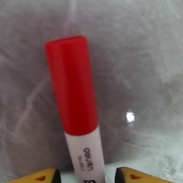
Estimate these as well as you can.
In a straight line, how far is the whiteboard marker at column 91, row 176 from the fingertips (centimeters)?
1.2 cm.
